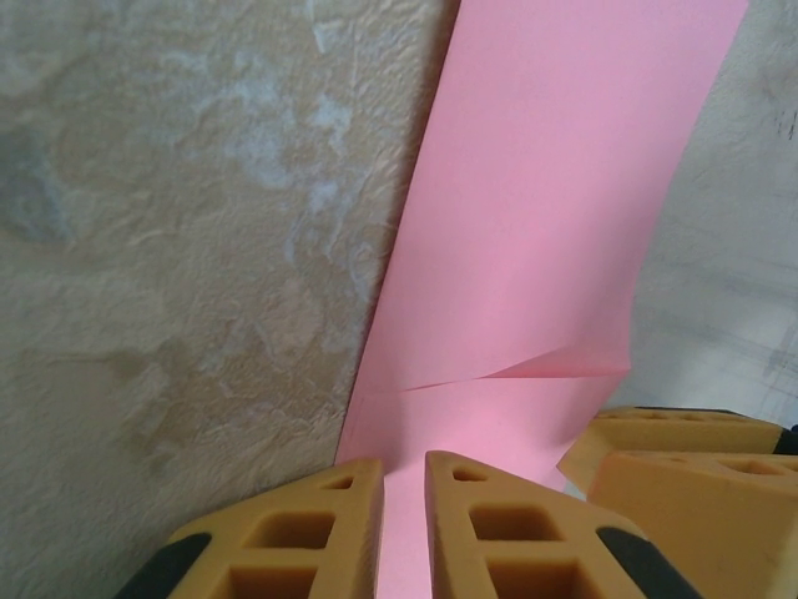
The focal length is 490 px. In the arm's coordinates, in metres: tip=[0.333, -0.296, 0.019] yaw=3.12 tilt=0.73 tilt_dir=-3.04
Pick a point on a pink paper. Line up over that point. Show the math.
Pink paper: at (536, 225)
Spot straight below the gripper: (393, 469)
Gap right in the picture ≈ 0.035 m
Gap up in the picture ≈ 0.044 m
Picture right, in the arm's axes = (cos(yaw), sin(yaw)) = (cos(3.12), sin(3.12)) = (-1.000, 0.022)
Picture up, in the arm's axes = (-sin(yaw), cos(yaw)) = (-0.022, -1.000)
Move = gap right × picture right + gap up × picture up = 0.035 × (-1.000, 0.022) + 0.044 × (-0.022, -1.000) = (-0.036, -0.043) m
Target = tip + move = (0.333, -0.296) + (-0.036, -0.043) = (0.297, -0.339) m
Distance to move = √((-0.036)² + (-0.043)²) = 0.056 m
Lined up to begin with (within 0.02 m)? 0.056 ≥ 0.02, so no
